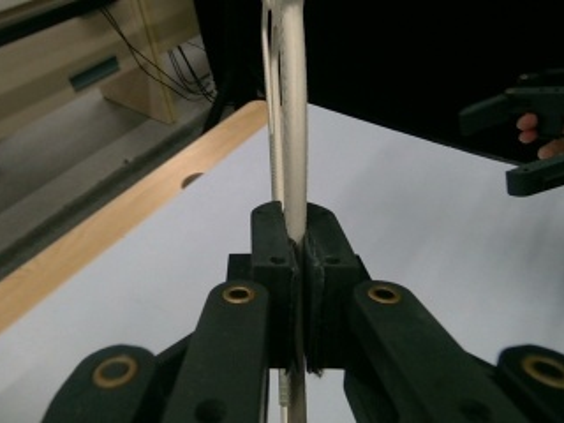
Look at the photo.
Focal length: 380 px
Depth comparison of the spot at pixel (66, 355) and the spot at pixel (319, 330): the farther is the spot at pixel (66, 355).
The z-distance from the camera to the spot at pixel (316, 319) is 8 cm.
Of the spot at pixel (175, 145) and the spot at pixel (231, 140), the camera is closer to the spot at pixel (231, 140).
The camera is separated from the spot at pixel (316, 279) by 8 cm.
